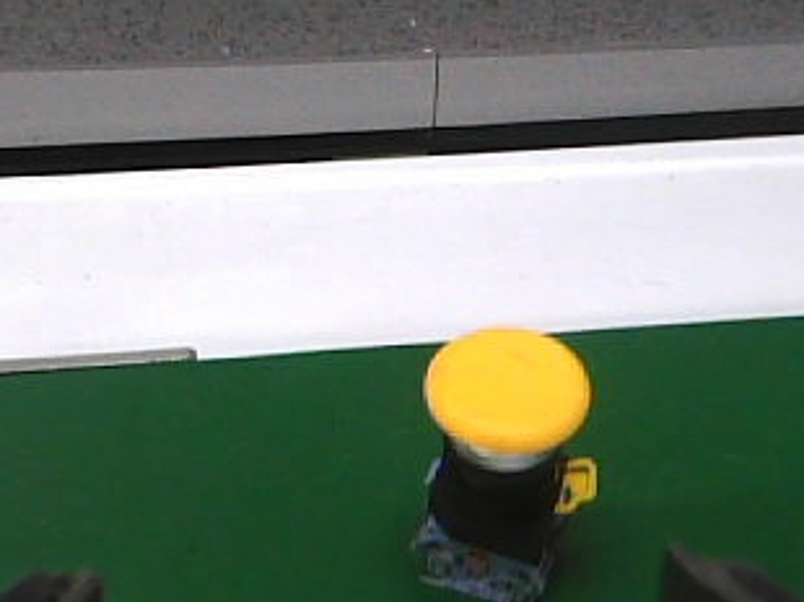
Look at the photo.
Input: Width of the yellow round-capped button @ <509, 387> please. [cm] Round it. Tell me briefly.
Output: Width-wise, the yellow round-capped button @ <509, 387> comes in at 4 cm.
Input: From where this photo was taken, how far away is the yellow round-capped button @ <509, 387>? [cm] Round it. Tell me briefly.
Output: Relative to the camera, the yellow round-capped button @ <509, 387> sits at a depth of 29 cm.
